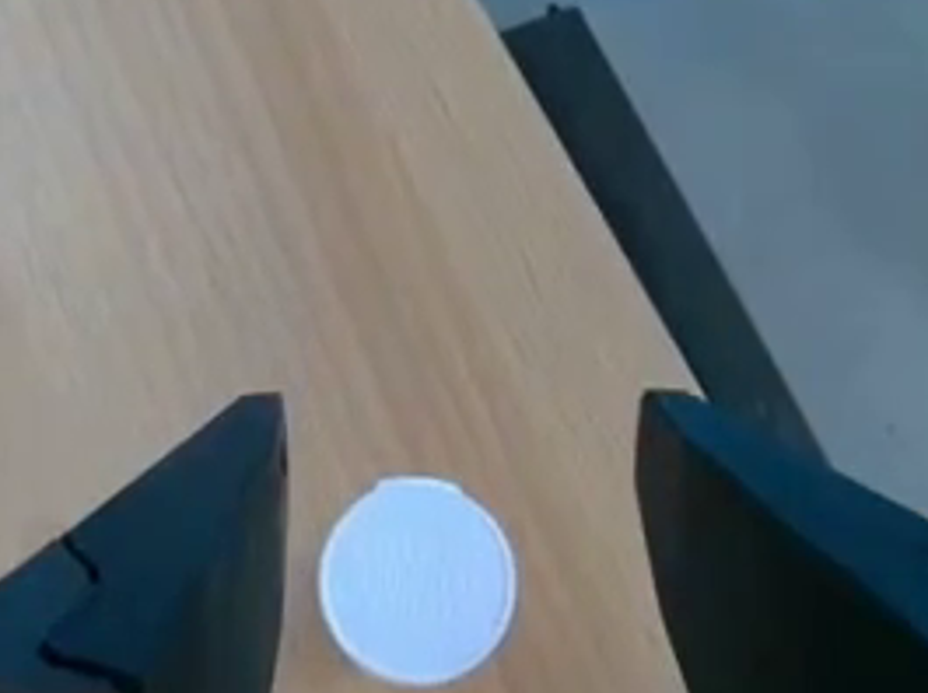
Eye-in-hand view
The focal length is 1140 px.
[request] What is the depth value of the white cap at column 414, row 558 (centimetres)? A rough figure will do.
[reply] 15
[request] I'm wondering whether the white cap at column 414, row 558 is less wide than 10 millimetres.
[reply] No
